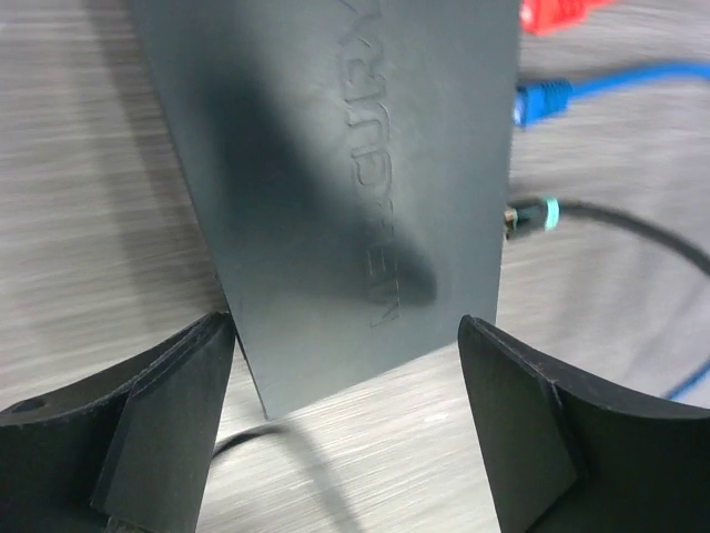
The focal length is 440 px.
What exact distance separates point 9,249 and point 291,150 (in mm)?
83

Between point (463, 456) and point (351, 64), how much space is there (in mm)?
254

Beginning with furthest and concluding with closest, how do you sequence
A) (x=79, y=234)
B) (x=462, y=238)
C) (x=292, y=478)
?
(x=292, y=478)
(x=462, y=238)
(x=79, y=234)

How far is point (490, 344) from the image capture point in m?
0.11

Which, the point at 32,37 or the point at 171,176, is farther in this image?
the point at 171,176

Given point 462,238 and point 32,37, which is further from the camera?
point 462,238

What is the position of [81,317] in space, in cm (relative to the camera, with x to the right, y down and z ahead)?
(-8.6, 1.5, 13.5)

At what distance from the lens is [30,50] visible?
3.96 inches

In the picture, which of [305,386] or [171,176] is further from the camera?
[305,386]

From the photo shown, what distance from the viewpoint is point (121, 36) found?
0.11 meters

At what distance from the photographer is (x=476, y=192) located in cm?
14.2

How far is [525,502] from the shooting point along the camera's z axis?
93 millimetres

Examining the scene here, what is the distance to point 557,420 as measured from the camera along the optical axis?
78 millimetres

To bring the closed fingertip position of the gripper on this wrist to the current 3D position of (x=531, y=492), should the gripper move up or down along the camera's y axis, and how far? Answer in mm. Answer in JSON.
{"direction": "down", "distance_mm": 28}

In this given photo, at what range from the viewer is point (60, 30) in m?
0.10

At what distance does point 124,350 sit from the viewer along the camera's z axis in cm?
14.7

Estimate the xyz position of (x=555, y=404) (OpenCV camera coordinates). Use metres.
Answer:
(0.037, 0.025, 0.079)

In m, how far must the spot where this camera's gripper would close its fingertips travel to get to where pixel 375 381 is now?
0.07

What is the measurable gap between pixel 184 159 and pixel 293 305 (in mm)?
53

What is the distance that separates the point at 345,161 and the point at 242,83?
0.107 feet

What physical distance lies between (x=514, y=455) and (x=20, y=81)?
14.5cm

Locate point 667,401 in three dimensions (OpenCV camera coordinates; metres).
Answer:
(0.053, 0.023, 0.074)

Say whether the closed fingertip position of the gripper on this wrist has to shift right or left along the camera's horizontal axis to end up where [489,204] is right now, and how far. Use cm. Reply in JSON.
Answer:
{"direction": "right", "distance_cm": 4.8}

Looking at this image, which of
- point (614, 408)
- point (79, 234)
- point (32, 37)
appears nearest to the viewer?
point (614, 408)

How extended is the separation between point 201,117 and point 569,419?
0.10m

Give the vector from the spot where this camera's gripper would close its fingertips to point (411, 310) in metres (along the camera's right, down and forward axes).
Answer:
(0.023, -0.004, 0.005)

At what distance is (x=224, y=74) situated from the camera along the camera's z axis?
9.5 cm
